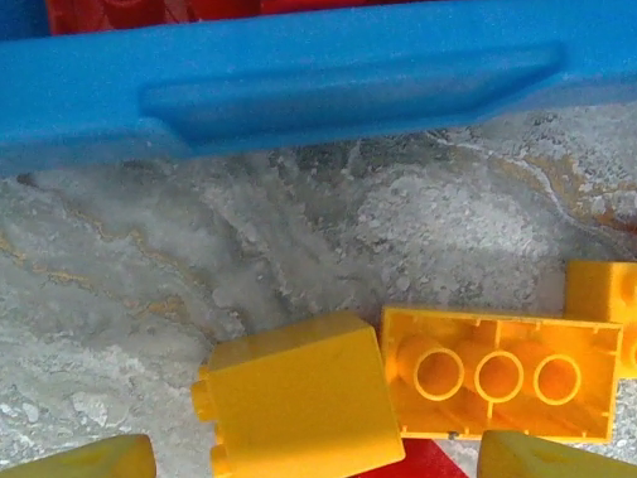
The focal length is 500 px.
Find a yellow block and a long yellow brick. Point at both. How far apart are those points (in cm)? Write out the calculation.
Yellow block: at (294, 404), depth: about 10.8 cm
Long yellow brick: at (500, 375), depth: about 12.7 cm
Offset across the image: about 5.2 cm
Depth offset = 12.7 - 10.8 = 1.9 cm
Straight-line distance = sqrt(offset across the image^2 + depth offset^2) = sqrt(5.2^2 + 1.9^2) = 5.5 cm
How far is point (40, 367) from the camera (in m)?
0.131
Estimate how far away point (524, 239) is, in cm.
14.6
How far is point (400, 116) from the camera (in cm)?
11.0
